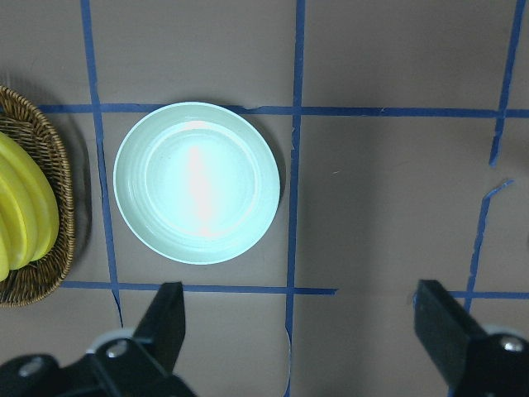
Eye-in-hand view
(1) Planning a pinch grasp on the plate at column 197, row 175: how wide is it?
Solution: 19.7 centimetres
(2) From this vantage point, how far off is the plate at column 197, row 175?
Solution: 47.2 centimetres
